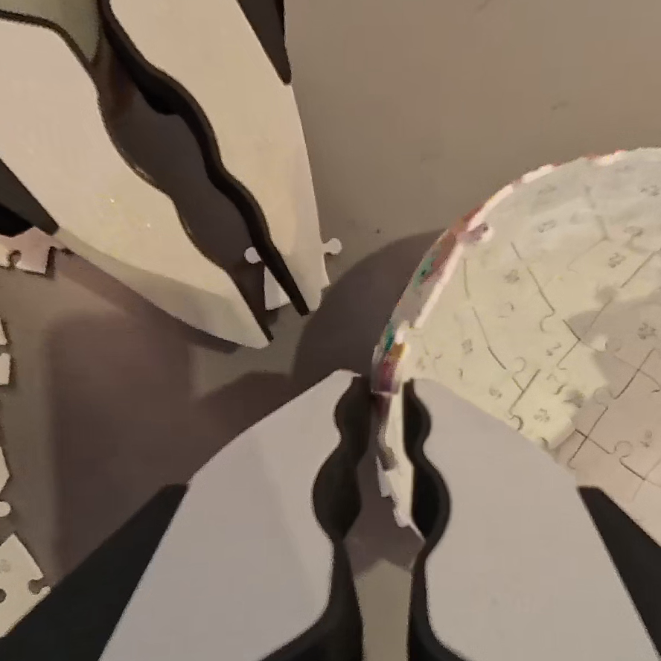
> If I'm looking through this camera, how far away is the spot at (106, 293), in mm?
238 mm
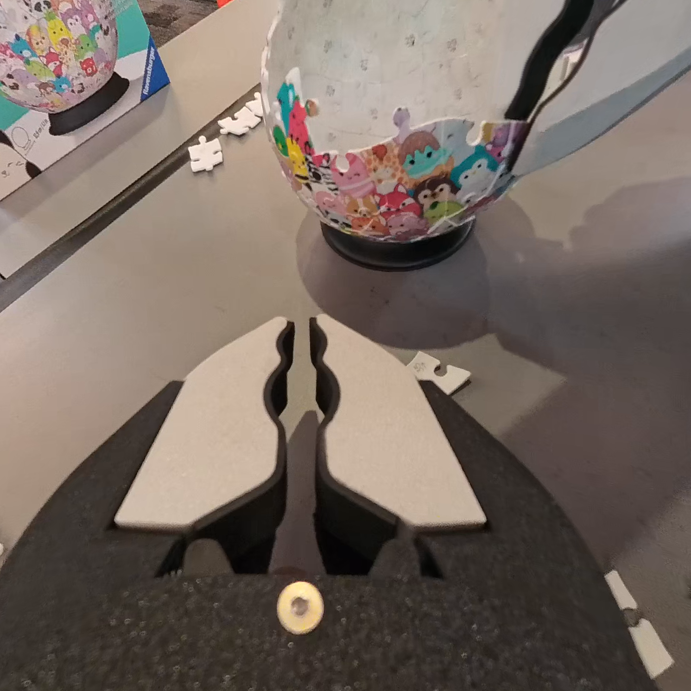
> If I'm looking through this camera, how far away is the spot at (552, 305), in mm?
196 mm
